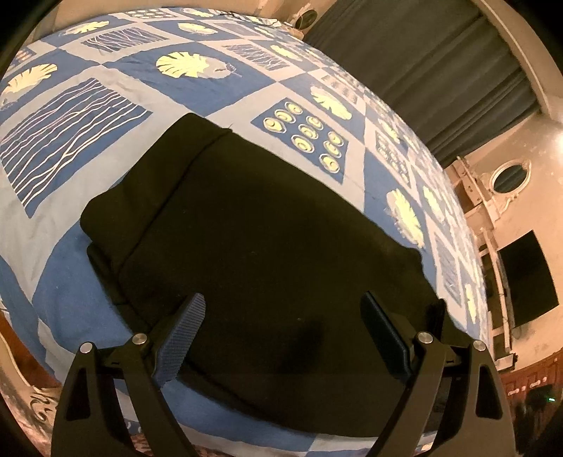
Operator: Where along the depth axis is the spot at pixel column 130, row 283, counting from the camera? I need it in inches. Answer in a sentence.
Robot: From the viewpoint of this photo, the spot at pixel column 130, row 283 is 4.0 inches away.
Operator: Relative to the camera, is the spot at pixel column 384, row 121 nearer than the black pants at column 253, row 225?
Robot: No
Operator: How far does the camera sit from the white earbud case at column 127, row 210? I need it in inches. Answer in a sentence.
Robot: I can't spot any white earbud case.
Operator: Checking: how far is the spot at pixel column 294, row 101 from my camera right now? I need it in inches. Answer in a sentence.
Robot: As far as I can tell, the spot at pixel column 294, row 101 is 13.8 inches from the camera.
